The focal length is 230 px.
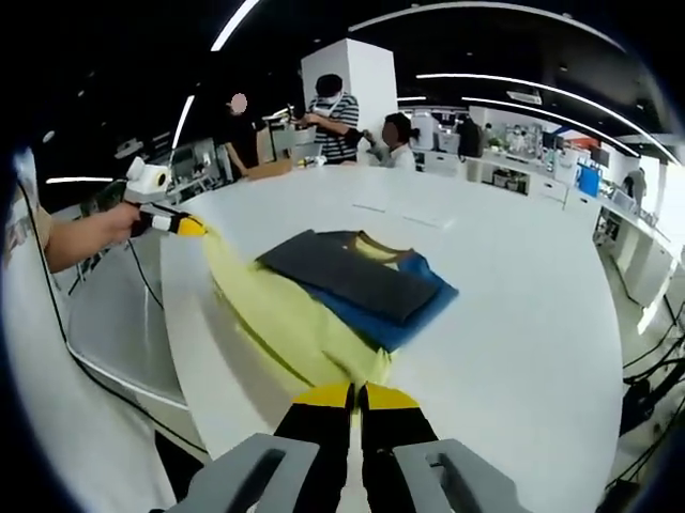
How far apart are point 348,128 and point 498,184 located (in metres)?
3.740

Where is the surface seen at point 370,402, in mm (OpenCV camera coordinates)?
(9, 55, 88)

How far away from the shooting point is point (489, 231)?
462 mm

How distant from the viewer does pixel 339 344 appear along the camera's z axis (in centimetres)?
24.8

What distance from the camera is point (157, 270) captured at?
0.464 m

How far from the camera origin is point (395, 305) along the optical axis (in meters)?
0.285

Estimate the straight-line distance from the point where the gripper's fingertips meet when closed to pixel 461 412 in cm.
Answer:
12.3

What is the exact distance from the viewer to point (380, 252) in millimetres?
404

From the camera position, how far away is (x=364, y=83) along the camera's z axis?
2.237 meters

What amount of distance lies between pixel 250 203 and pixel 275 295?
0.668 m

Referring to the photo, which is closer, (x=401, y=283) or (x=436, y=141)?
(x=401, y=283)

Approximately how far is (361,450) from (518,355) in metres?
0.202

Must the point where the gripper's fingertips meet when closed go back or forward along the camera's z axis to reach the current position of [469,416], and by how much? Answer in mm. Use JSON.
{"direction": "forward", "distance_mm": 33}

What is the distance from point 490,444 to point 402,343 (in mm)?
148

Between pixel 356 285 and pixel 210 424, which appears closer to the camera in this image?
pixel 210 424

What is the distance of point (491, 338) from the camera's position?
0.753 ft

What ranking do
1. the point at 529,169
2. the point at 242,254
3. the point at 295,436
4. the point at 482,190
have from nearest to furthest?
the point at 295,436, the point at 242,254, the point at 482,190, the point at 529,169

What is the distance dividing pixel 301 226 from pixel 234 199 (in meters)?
0.659

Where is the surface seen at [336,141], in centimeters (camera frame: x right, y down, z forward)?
(-10.7, -101.5, 149.6)

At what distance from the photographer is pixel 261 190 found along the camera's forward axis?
1.020 metres

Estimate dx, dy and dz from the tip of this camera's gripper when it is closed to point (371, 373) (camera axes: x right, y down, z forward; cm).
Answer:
(1.0, 4.3, 8.6)

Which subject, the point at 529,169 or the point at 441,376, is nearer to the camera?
the point at 441,376

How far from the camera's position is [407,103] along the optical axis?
14.963 feet

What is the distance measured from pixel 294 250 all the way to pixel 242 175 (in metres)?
1.702

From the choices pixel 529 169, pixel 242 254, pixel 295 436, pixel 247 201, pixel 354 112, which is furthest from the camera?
pixel 529 169

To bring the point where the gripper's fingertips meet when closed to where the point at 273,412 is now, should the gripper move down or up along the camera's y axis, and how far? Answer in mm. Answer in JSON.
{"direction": "down", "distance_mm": 77}

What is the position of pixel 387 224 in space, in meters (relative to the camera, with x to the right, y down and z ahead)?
(0.086, -0.119, 0.514)
